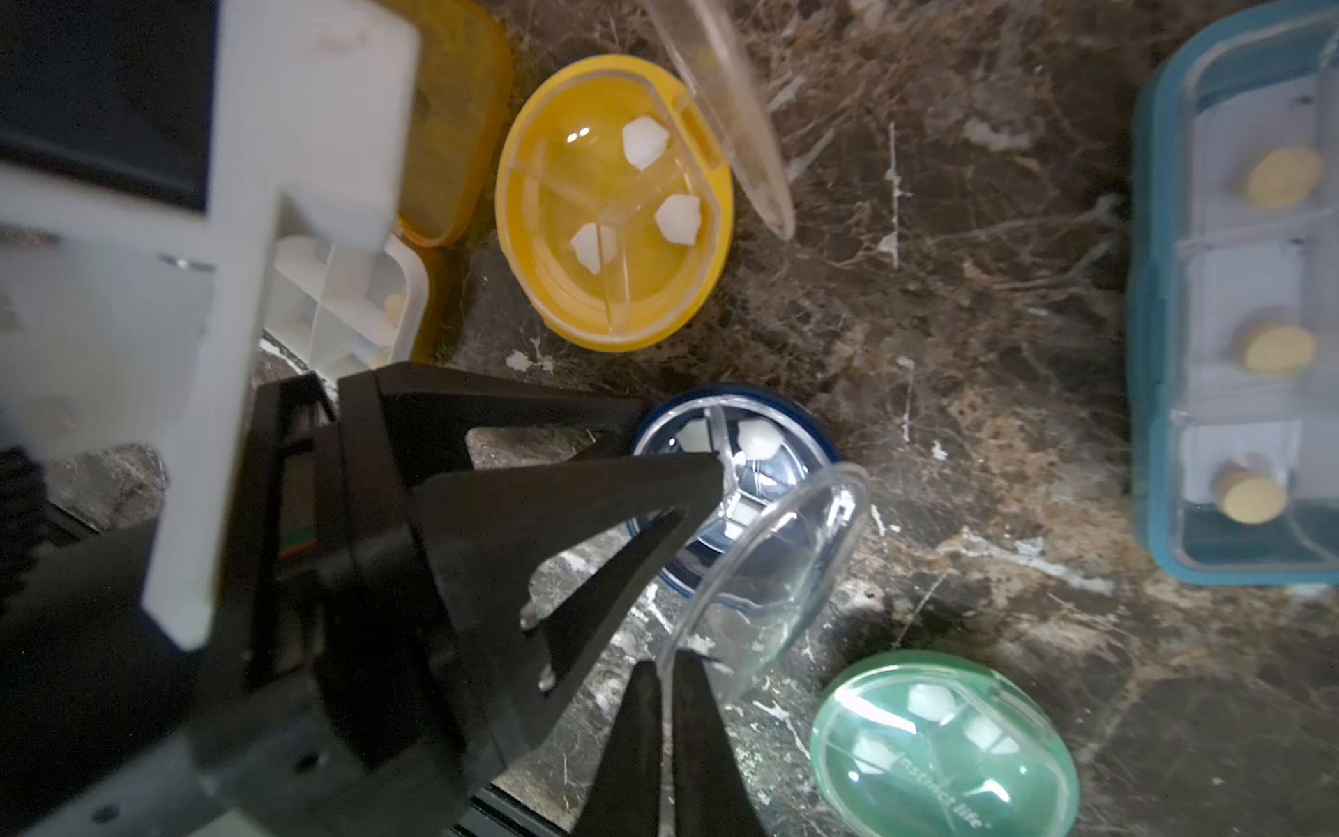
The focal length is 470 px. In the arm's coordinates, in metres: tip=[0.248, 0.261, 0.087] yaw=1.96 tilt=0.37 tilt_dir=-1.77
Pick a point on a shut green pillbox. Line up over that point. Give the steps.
Shut green pillbox: pixel (941, 738)
Spot straight below the gripper: (738, 512)
Offset right in the image ≈ 0.072 m
Offset up in the image ≈ -0.063 m
Image right, in the arm's axes = (cos(yaw), sin(yaw)) = (cos(1.96), sin(1.96)) = (-0.379, 0.925)
Image up, in the arm's axes = (-sin(yaw), cos(yaw)) = (-0.925, -0.379)
Move = offset right * image right + offset up * image up = 0.072 * (-0.379, 0.925) + (-0.063) * (-0.925, -0.379) = (0.031, 0.090) m
Goal = tip + move = (0.248, 0.261) + (0.031, 0.090) = (0.279, 0.351) m
Length of the move = sqrt(0.031^2 + 0.090^2) = 0.095 m
Lined up already (within 0.02 m)? 0.095 >= 0.02, so no
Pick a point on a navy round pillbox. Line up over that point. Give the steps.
Navy round pillbox: pixel (797, 435)
Spot straight below the gripper: (738, 512)
Offset right in the image ≈ 0.019 m
Offset up in the image ≈ 0.033 m
Image right, in the arm's axes = (cos(yaw), sin(yaw)) = (cos(1.96), sin(1.96)) = (-0.379, 0.925)
Image up, in the arm's axes = (-sin(yaw), cos(yaw)) = (-0.925, -0.379)
Move = offset right * image right + offset up * image up = 0.019 * (-0.379, 0.925) + 0.033 * (-0.925, -0.379) = (-0.038, 0.005) m
Goal = tip + move = (0.248, 0.261) + (-0.038, 0.005) = (0.210, 0.266) m
Length of the move = sqrt((-0.038)^2 + 0.005^2) = 0.038 m
Lined up already (within 0.02 m)? 0.038 >= 0.02, so no
